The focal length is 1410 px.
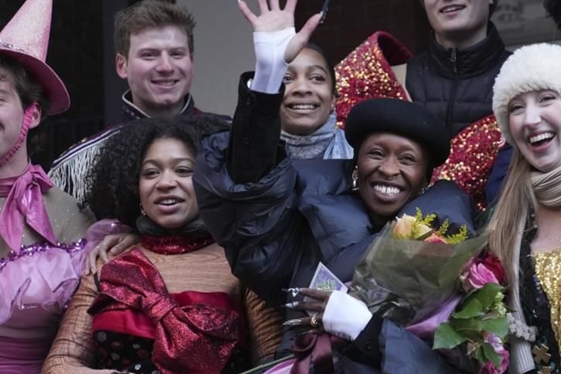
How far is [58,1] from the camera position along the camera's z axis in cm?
1014

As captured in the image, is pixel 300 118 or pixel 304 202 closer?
pixel 304 202

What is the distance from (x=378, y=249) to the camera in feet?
13.2

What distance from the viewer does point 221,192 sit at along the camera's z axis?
14.1 ft

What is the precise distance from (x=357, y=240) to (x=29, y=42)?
1596mm

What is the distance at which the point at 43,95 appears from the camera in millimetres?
5256

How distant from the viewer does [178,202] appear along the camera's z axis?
15.6 ft

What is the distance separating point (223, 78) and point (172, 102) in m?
1.90

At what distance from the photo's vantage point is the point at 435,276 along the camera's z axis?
4.01m

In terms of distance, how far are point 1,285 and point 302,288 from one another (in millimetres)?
1128

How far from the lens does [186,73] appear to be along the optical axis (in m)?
5.67

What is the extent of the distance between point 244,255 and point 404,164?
1.92ft

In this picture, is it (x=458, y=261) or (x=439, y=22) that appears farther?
(x=439, y=22)

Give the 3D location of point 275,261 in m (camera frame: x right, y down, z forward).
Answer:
(-0.01, 0.23, 4.38)

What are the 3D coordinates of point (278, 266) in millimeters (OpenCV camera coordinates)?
(-5, 248, 4390)

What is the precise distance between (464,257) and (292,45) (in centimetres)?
86

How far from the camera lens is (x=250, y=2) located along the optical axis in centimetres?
750

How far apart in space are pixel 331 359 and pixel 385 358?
24 cm

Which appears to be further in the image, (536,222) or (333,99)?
(333,99)

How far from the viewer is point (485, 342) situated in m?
4.02

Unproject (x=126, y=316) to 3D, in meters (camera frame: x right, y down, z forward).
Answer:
(-0.50, 0.42, 4.55)
